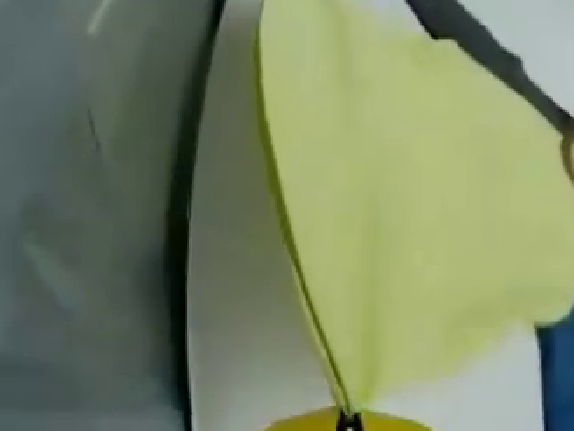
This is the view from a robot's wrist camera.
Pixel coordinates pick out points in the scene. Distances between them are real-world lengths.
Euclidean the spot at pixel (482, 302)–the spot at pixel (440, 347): 5.0 cm.
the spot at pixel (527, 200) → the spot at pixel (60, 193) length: 38.3 cm.
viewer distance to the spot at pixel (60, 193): 22.3 cm.
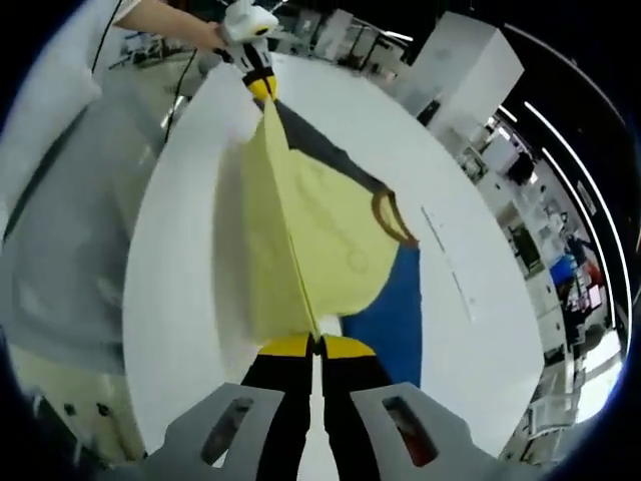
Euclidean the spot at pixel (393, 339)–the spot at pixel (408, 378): 6.6 cm.
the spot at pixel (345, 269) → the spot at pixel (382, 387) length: 23.6 cm.
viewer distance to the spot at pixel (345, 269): 29.4 cm.
